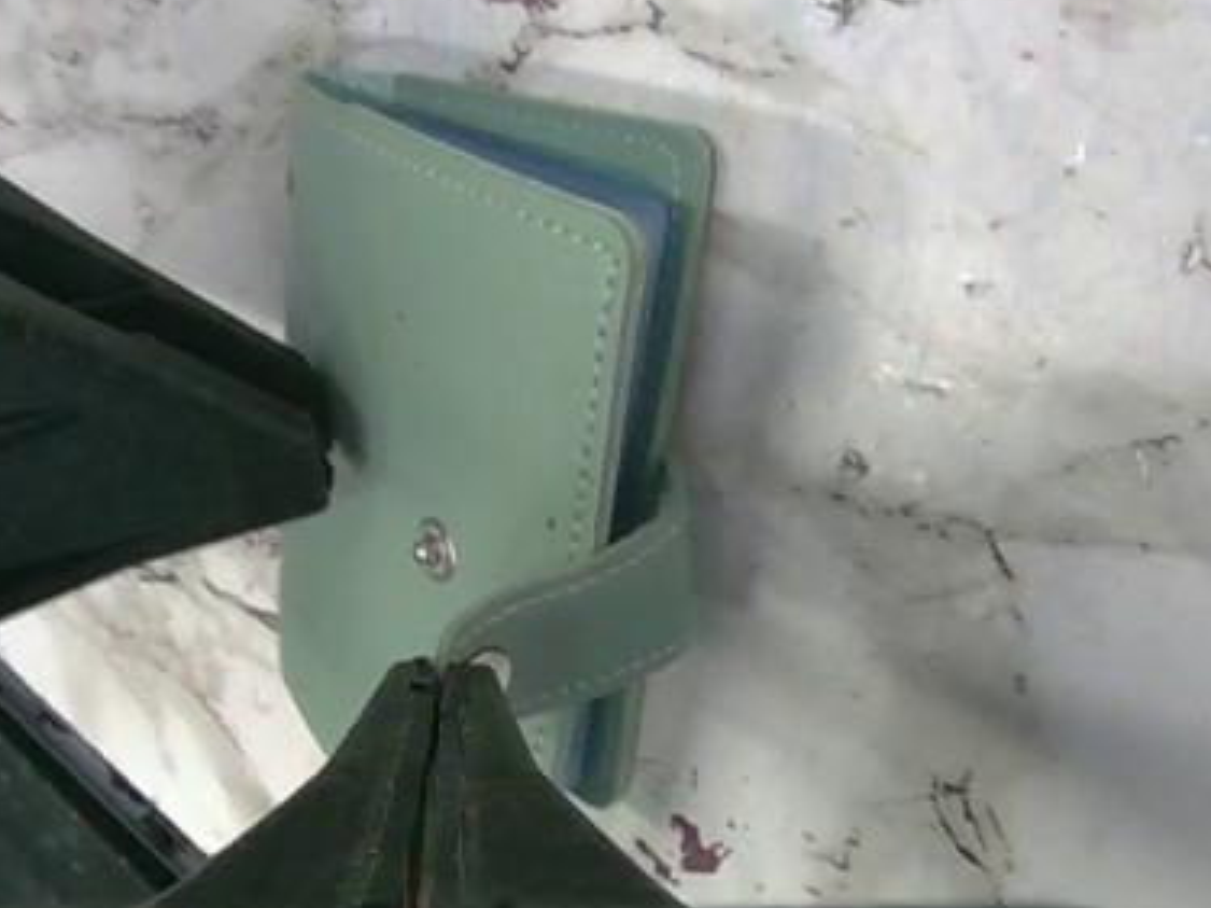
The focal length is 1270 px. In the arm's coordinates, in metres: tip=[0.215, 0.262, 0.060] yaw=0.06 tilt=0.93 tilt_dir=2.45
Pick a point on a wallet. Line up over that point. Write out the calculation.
Wallet: at (495, 243)
Spot straight below the gripper: (691, 591)
Offset right in the picture ≈ -0.009 m
Offset up in the picture ≈ 0.051 m
Picture right, in the arm's axes = (cos(yaw), sin(yaw)) = (cos(0.06), sin(0.06)) = (0.998, 0.060)
Picture up, in the arm's axes = (-sin(yaw), cos(yaw)) = (-0.060, 0.998)
Move = offset right × picture right + offset up × picture up = -0.009 × (0.998, 0.060) + 0.051 × (-0.060, 0.998) = (-0.012, 0.050) m
New position = tip + move = (0.215, 0.262) + (-0.012, 0.050) = (0.203, 0.312) m
Length of the move = √((-0.012)² + 0.050²) = 0.051 m
Lined up before moving (within 0.02 m)? 0.051 ≥ 0.02, so no
